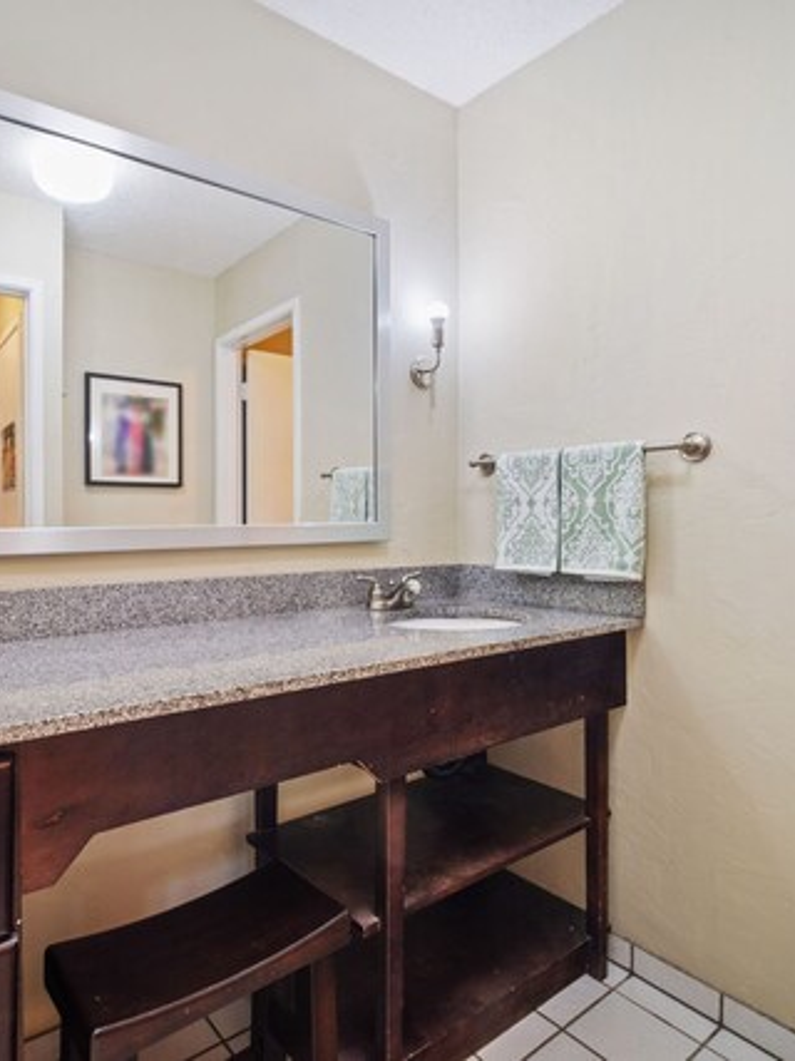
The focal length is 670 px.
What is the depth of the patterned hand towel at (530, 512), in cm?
179.7
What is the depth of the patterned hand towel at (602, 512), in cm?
162.8
